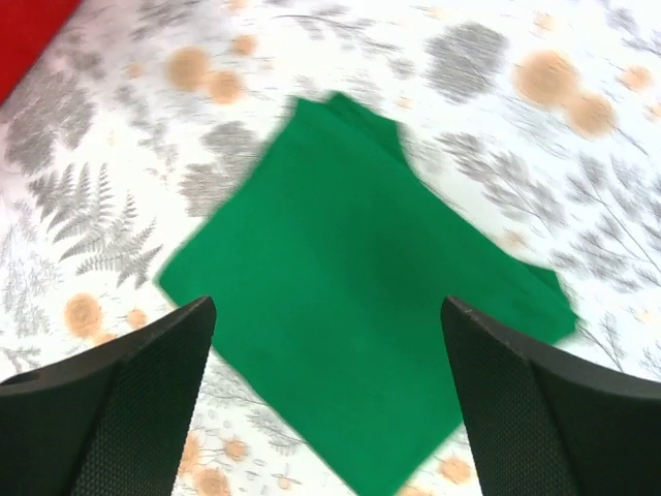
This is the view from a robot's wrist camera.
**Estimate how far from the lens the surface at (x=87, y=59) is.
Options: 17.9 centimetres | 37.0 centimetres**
37.0 centimetres

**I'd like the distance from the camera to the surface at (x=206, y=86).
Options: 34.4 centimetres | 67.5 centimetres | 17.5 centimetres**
34.4 centimetres

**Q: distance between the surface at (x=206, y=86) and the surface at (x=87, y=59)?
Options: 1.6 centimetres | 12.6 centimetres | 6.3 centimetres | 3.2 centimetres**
12.6 centimetres

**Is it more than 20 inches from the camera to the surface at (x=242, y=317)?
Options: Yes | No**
No

